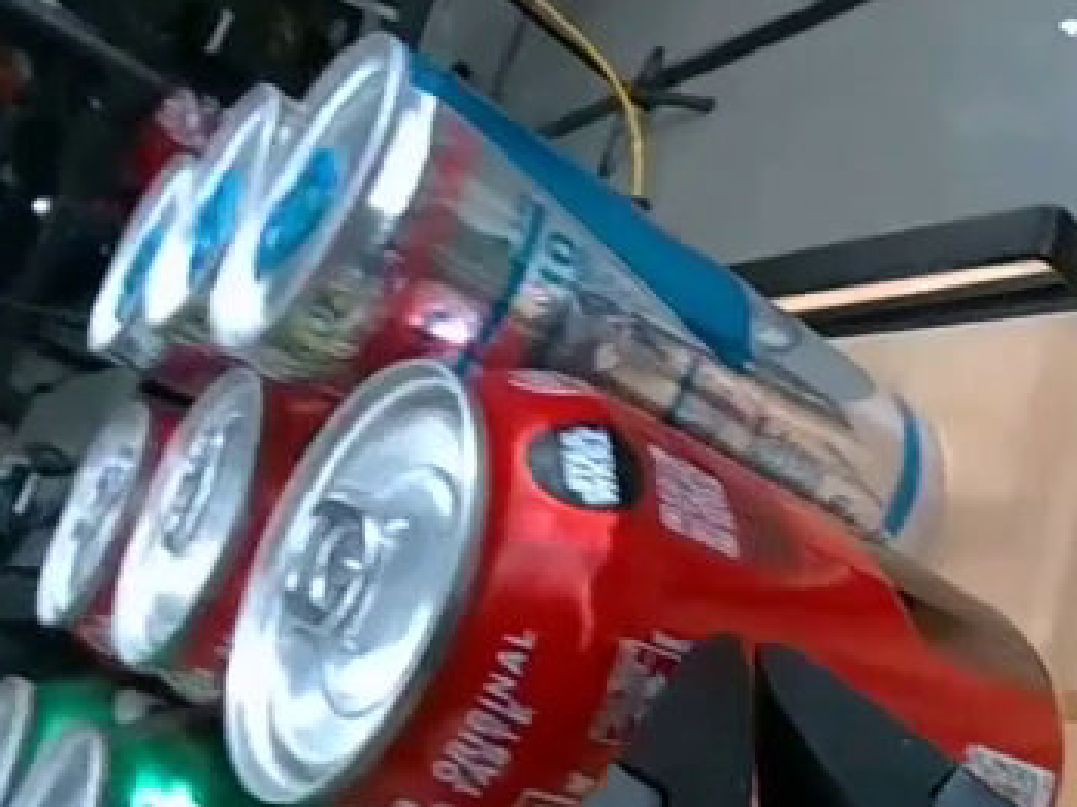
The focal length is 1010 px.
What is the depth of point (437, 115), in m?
0.140
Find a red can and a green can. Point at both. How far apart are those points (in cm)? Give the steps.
Red can: at (521, 539), depth ≈ 11.0 cm
Green can: at (26, 709), depth ≈ 21.0 cm
Offset across the image ≈ 12.7 cm
Depth offset = 21.0 - 11.0 = 10.0 cm
Distance = sqrt(offset across the image^2 + depth offset^2) = sqrt(12.7^2 + 10.0^2) = 16.2 cm
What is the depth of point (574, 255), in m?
0.151
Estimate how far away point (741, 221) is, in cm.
204.3
